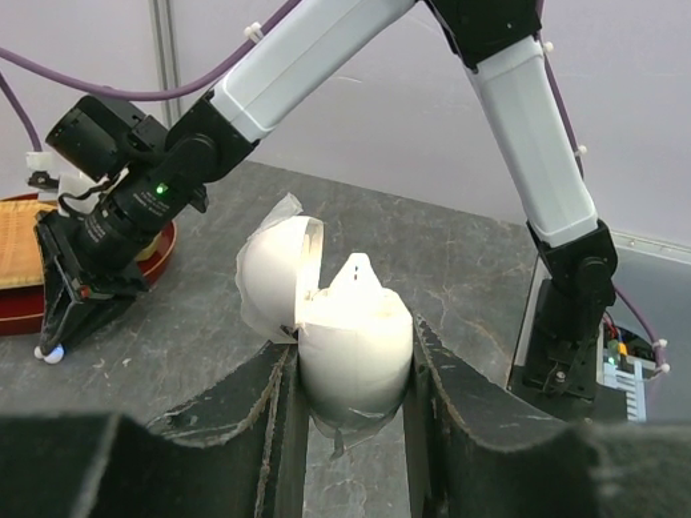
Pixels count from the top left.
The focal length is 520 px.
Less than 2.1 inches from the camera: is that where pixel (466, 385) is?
Nope.
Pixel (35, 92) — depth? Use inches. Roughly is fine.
About 31 inches.
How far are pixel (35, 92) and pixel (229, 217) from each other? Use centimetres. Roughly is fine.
About 34 centimetres.
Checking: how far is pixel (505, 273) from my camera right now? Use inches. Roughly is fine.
About 27 inches.
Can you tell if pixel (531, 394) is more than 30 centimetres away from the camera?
Yep.
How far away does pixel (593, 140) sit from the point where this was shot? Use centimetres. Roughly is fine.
About 75 centimetres.
